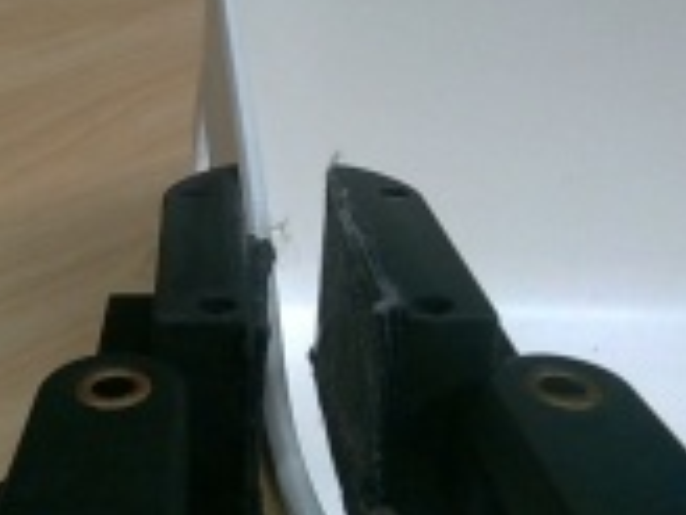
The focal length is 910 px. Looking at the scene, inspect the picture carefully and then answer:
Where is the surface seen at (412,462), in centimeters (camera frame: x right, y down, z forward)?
(0.5, 1.7, 7.9)

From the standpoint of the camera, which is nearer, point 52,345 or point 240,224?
point 240,224

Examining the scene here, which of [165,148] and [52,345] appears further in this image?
[165,148]

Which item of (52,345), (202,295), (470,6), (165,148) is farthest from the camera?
(165,148)

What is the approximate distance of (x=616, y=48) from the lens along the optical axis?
229 millimetres

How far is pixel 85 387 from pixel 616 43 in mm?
190

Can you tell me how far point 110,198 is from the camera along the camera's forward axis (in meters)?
0.300

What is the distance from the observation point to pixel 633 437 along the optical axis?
68 millimetres

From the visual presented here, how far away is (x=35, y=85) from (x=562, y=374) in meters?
0.302

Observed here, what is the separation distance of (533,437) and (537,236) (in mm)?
195

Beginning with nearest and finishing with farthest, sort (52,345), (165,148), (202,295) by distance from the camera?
1. (202,295)
2. (52,345)
3. (165,148)

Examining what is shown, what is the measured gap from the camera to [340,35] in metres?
0.211

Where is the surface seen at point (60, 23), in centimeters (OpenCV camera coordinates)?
(-11.9, -9.9, 36.7)

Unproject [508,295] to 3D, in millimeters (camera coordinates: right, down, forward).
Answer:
(44, 10, 263)

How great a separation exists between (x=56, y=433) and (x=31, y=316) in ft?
0.684

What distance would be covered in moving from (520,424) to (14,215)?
0.824 feet

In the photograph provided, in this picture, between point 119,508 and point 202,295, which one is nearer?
point 119,508

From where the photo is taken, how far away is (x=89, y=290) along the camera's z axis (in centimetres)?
27.1

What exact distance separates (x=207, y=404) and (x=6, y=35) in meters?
0.321

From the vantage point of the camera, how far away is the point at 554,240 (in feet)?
0.849

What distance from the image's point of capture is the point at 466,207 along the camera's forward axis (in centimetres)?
24.7

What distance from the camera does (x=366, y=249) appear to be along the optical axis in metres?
0.087

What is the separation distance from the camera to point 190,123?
0.335 metres
